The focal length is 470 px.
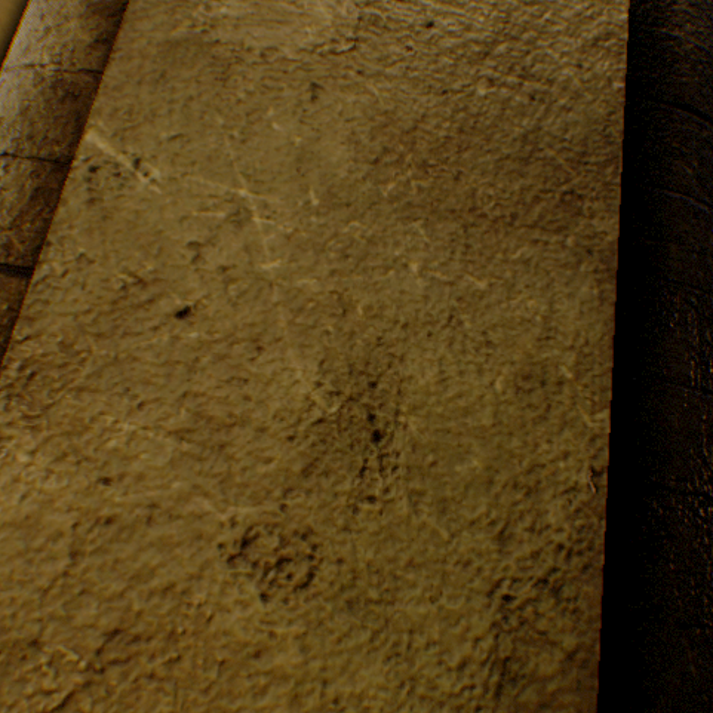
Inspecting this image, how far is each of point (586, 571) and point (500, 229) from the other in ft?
3.08

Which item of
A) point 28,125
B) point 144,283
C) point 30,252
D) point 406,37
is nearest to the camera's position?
point 144,283

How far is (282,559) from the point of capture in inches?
42.6

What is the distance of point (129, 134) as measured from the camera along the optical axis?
1.41 m

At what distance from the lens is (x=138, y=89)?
146cm

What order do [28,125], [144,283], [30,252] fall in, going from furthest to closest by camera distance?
[28,125] > [30,252] > [144,283]

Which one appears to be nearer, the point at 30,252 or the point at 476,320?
the point at 476,320

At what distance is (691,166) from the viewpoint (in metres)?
1.92

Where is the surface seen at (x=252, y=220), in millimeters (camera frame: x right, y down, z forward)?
(-271, -360, 1342)

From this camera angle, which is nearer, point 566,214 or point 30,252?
point 566,214

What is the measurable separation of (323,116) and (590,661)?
1.60m

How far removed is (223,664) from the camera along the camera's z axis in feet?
3.34

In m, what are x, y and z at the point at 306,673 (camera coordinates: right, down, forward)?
(-0.11, 0.71, 1.01)

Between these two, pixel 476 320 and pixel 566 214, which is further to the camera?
pixel 566 214

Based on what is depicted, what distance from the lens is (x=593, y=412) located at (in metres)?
1.20

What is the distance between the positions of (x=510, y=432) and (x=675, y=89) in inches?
72.7

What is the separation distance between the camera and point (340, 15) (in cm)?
156

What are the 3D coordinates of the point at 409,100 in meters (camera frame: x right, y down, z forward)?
(0.17, -0.75, 1.47)

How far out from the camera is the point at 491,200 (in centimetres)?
138

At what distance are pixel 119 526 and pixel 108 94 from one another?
46.0 inches

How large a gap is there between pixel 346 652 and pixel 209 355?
778mm

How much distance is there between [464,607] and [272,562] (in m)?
0.46

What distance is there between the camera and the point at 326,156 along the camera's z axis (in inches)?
55.4
